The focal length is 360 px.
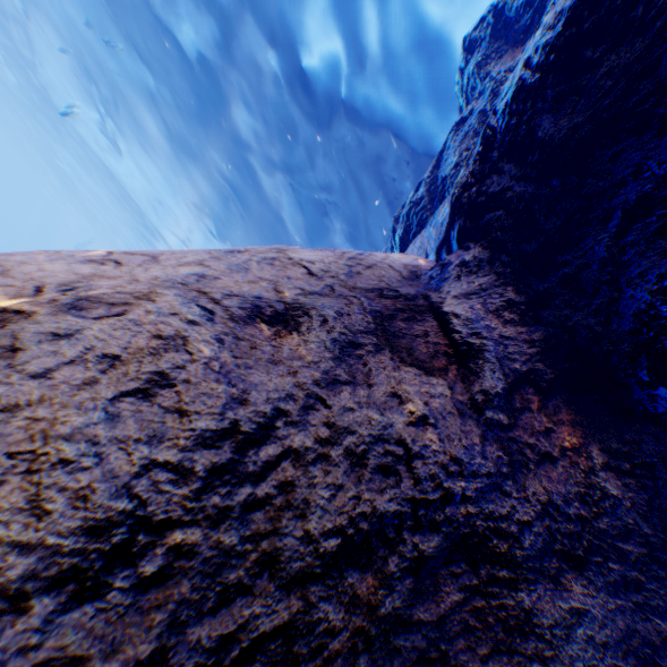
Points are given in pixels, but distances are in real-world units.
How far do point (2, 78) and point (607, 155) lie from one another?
44.6 meters

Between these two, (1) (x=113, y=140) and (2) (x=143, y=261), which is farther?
(1) (x=113, y=140)

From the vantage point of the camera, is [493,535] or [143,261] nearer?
[493,535]

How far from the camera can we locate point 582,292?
2.03m

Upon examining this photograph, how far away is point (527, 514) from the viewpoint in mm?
1787

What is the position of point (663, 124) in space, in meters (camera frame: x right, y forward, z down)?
(1.53, 1.65, -0.97)

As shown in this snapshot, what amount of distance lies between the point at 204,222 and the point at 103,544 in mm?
20774

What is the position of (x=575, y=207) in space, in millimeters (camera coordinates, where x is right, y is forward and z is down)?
(1414, 2080, -732)

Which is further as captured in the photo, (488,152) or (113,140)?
(113,140)

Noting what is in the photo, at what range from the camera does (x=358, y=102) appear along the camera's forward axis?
795 cm

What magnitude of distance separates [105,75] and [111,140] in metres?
6.10

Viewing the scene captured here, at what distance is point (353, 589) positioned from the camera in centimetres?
143

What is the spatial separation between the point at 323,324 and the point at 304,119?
9296 mm

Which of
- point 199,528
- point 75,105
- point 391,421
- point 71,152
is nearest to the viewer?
point 199,528

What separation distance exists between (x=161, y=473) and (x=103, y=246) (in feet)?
225

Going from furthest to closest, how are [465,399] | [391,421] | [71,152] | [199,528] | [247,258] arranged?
[71,152], [247,258], [465,399], [391,421], [199,528]

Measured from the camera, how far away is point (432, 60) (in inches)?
250

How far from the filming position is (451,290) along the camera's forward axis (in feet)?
7.71

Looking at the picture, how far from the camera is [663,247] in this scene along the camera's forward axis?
1656 mm

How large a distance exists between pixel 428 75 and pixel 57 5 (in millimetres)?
17626

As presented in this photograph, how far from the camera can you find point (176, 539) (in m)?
1.02

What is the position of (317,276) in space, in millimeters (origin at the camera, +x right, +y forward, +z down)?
(-100, 2353, -367)

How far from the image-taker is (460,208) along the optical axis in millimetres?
2577
